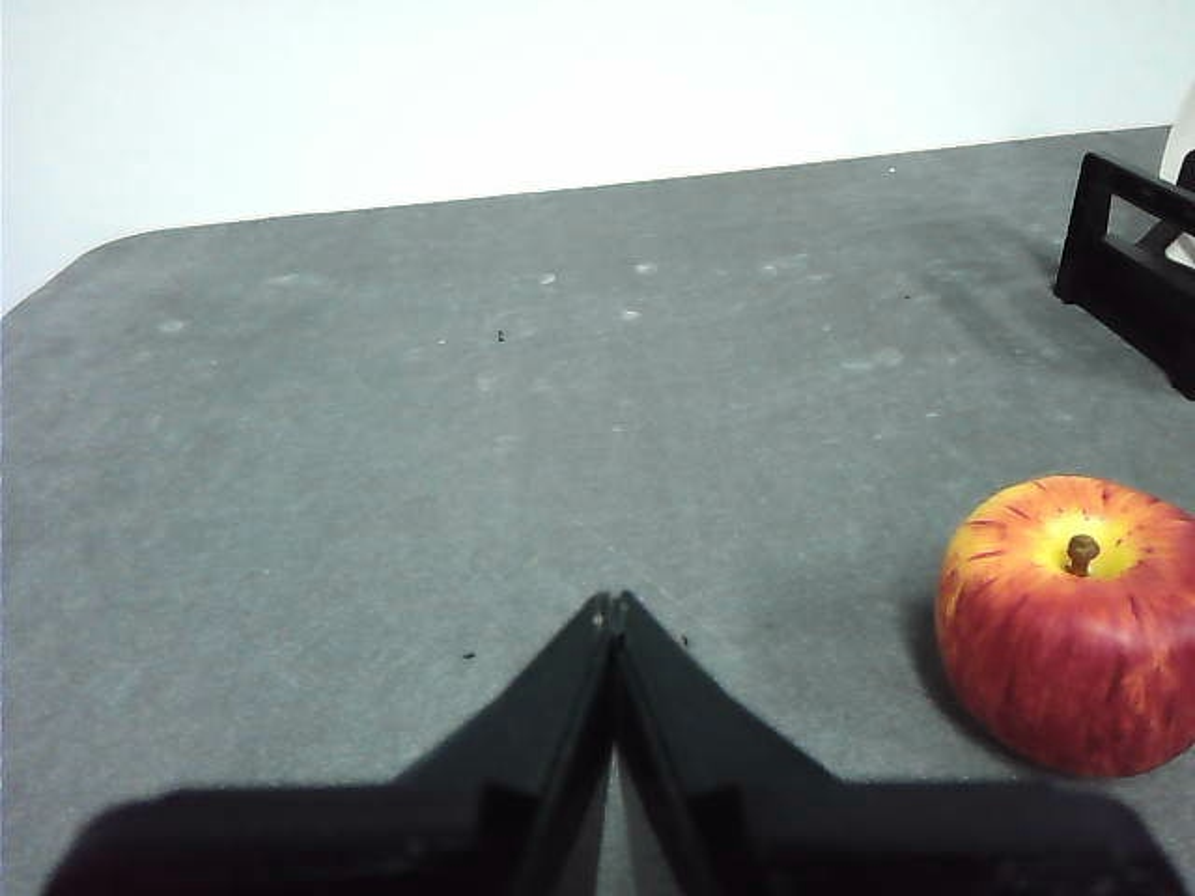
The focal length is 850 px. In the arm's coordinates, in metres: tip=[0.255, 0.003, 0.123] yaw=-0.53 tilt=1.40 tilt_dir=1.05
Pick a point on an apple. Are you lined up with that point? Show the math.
Apple: pixel (1065, 615)
Where the gripper would land if it went straight down: below the picture
Error right in the picture ≈ 0.105 m
Error up in the picture ≈ 0.054 m
Picture right, in the arm's axes = (cos(yaw), sin(yaw)) = (cos(-0.53), sin(-0.53)) = (0.863, -0.506)
Picture up, in the arm's axes = (-sin(yaw), cos(yaw)) = (0.506, 0.863)
Move = error right × picture right + error up × picture up = 0.105 × (0.863, -0.506) + 0.054 × (0.506, 0.863) = (0.118, -0.007) m
New position = tip + move = (0.255, 0.003) + (0.118, -0.007) = (0.373, -0.004) m
Length of the move = √(0.118² + (-0.007)²) = 0.118 m
Lined up (within 0.02 m)? 0.118 ≥ 0.02, so no
